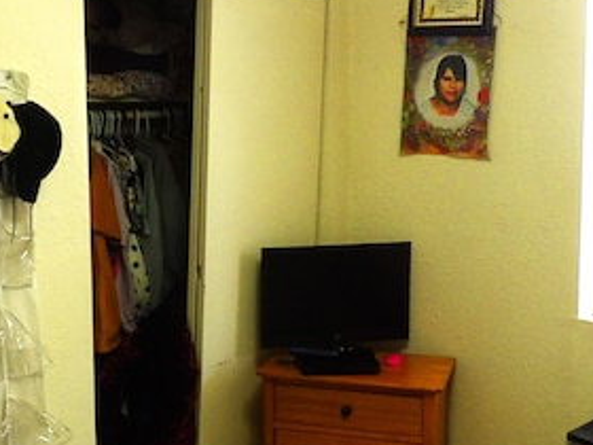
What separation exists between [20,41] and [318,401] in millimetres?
1590

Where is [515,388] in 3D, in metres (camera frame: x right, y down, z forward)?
(0.76, 0.58, 3.36)

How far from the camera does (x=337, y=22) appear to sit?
3743mm

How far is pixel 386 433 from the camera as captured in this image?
3.24m

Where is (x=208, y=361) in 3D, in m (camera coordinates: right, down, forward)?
(-0.33, 0.51, 3.41)

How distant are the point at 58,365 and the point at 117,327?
639 millimetres

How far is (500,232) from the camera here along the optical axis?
337cm

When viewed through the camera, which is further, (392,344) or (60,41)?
(392,344)

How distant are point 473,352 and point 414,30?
1.20 metres

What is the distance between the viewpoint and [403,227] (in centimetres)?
363

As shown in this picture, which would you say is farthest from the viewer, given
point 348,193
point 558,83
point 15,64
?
point 348,193

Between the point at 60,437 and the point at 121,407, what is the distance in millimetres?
712

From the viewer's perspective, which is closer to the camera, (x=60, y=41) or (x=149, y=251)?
(x=60, y=41)

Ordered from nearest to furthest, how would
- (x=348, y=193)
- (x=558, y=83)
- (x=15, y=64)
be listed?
(x=15, y=64), (x=558, y=83), (x=348, y=193)

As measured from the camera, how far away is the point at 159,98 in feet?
11.9

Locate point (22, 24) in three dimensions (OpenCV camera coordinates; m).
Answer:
(-0.79, -0.57, 2.60)

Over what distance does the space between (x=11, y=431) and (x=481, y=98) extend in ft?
6.41

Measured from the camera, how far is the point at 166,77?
368 centimetres

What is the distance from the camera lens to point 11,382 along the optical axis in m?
2.63

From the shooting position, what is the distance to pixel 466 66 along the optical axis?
3.41 metres

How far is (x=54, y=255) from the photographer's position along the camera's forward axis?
273 centimetres

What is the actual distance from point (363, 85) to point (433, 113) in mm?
342

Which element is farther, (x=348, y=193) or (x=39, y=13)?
(x=348, y=193)
